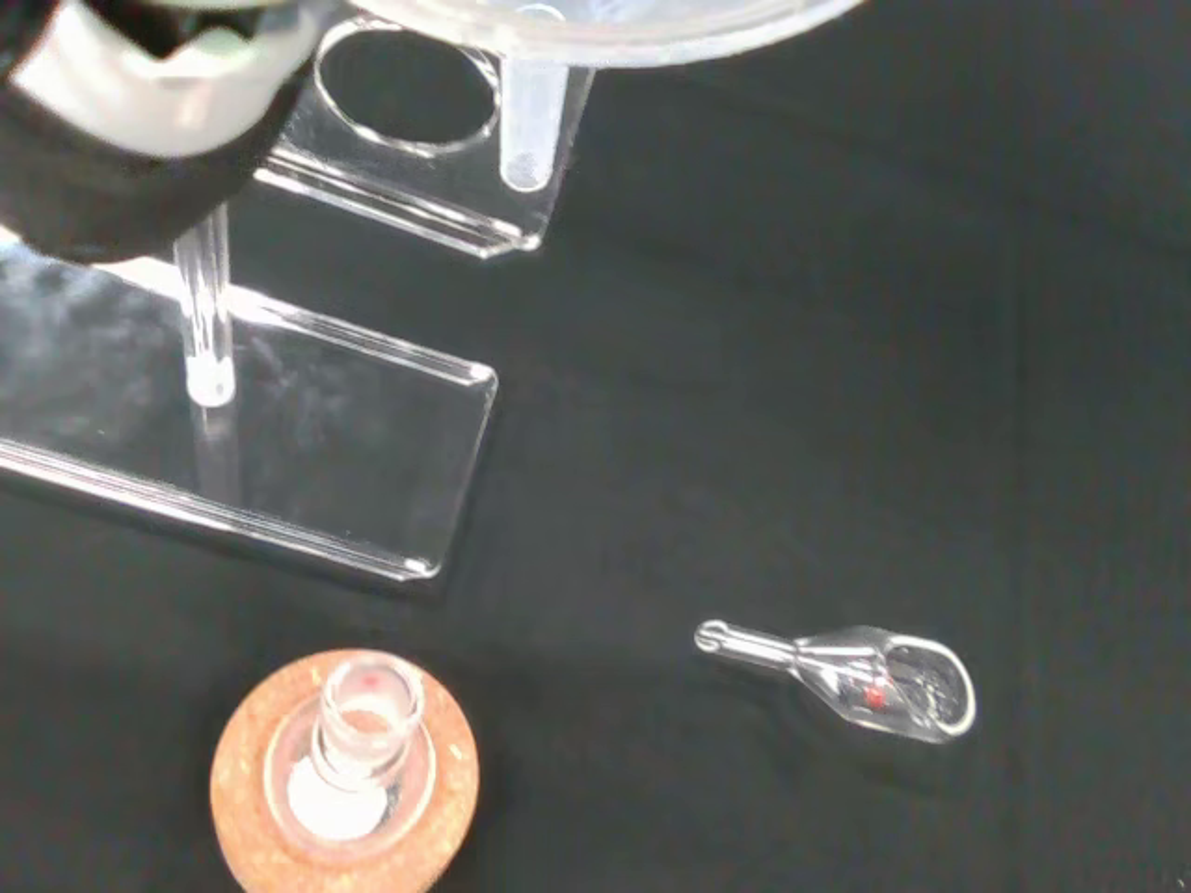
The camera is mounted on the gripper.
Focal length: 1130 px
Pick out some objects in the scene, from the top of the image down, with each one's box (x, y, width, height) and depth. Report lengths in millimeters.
clear glass tube: [175, 207, 61, 200], 358 mm
clear acrylic stand: [0, 210, 497, 370], 425 mm
round cork ring: [210, 651, 268, 242], 327 mm
clear glass tube: [264, 651, 171, 210], 316 mm

